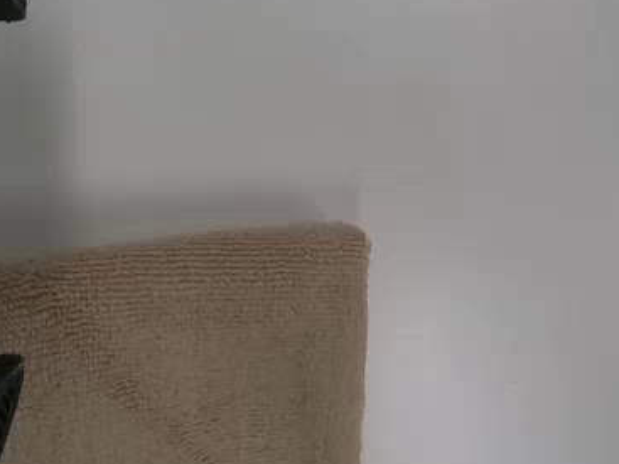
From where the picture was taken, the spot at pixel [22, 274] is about 24 cm away.
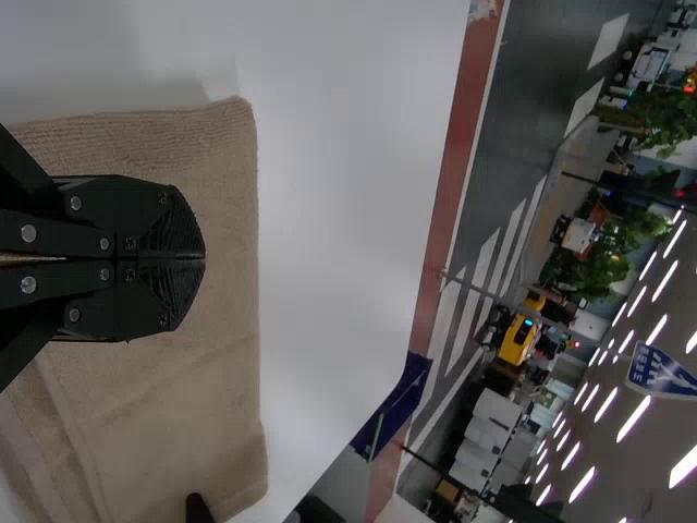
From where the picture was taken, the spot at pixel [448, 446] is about 833 cm away.
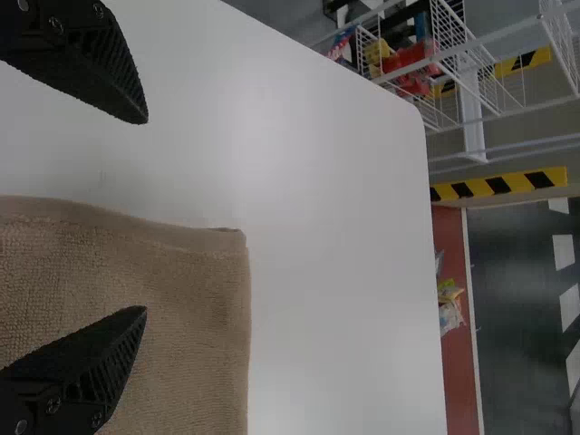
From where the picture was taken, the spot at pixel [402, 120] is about 54 cm away.
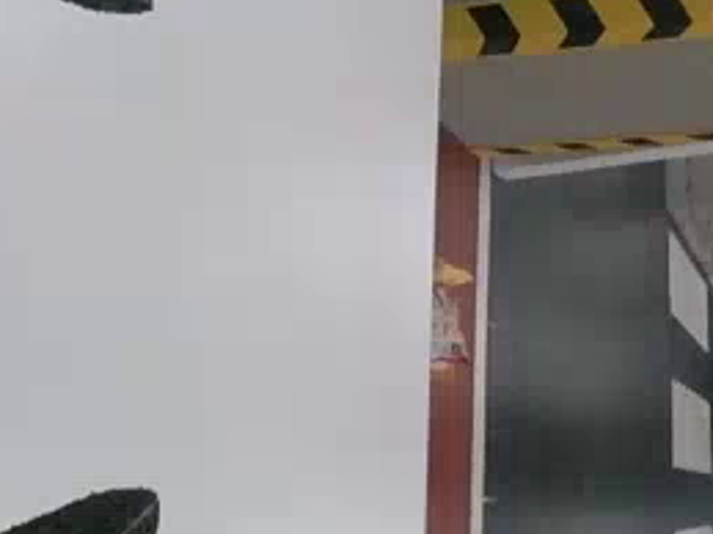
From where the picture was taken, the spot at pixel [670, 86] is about 254 cm away.
